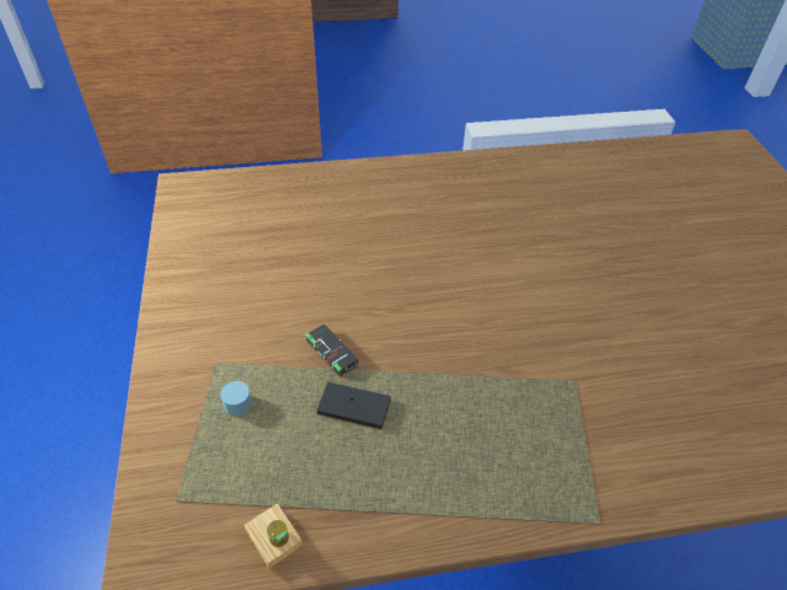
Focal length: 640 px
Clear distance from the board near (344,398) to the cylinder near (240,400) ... 10.1cm
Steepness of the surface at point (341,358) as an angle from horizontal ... 0°
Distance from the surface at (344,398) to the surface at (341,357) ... 7.4cm
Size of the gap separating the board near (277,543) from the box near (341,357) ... 22.5cm
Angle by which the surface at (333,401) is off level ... 0°
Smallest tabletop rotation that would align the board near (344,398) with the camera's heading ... 77°
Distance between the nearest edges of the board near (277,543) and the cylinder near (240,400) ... 16.1cm
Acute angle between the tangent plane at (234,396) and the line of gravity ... 89°
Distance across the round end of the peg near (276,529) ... 2.5cm
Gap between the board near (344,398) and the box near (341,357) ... 2.0cm
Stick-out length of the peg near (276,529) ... 2.6cm
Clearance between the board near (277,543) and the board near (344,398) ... 15.2cm
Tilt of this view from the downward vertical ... 43°
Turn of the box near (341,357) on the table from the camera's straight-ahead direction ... 41°
